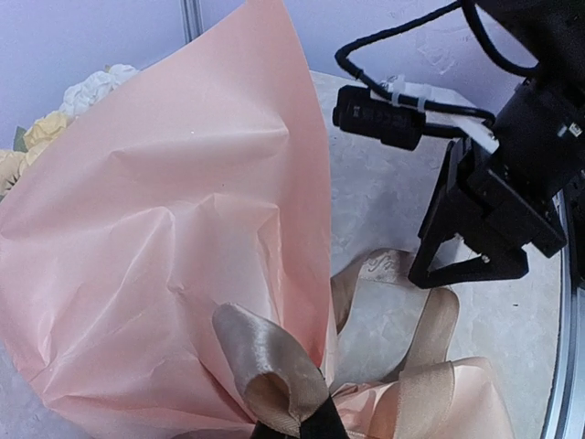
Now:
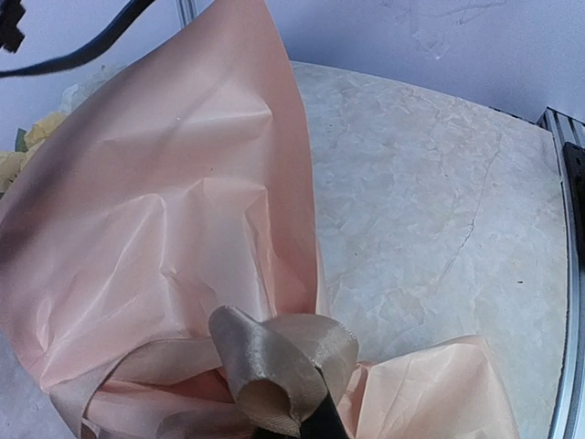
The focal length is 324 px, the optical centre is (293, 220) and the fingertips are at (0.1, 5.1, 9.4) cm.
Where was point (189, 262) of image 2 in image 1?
[197, 279]
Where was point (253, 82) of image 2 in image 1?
[270, 98]
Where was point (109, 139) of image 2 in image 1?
[117, 150]
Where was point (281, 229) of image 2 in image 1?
[293, 248]
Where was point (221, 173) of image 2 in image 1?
[233, 189]
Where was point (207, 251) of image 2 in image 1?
[216, 268]
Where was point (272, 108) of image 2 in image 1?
[289, 126]
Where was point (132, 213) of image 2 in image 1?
[139, 226]
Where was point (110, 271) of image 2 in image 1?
[115, 285]
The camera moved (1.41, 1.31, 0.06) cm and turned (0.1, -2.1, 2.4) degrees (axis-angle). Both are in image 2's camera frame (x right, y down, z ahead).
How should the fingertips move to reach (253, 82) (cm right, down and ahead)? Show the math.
In image 1: (270, 98)
Lens distortion: too large to triangulate
Estimated depth ≈ 15.1 cm
Right of the camera ≈ -2.0 cm
Down from the camera ≈ -6.9 cm
From the fingertips = (right, down, depth) − fingertips = (-2.0, -6.9, 15.1) − (0.1, 5.1, 9.4) = (-2.1, -12.0, 5.7) cm
Between the fingers? no
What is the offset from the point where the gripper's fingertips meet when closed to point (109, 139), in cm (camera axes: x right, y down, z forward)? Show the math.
In image 1: (117, 150)
Lens distortion: too large to triangulate
Estimated depth ≈ 14.2 cm
Right of the camera ≈ -9.3 cm
Down from the camera ≈ -4.1 cm
From the fingertips = (right, down, depth) − fingertips = (-9.3, -4.1, 14.2) − (0.1, 5.1, 9.4) = (-9.4, -9.2, 4.8) cm
Between the fingers? no
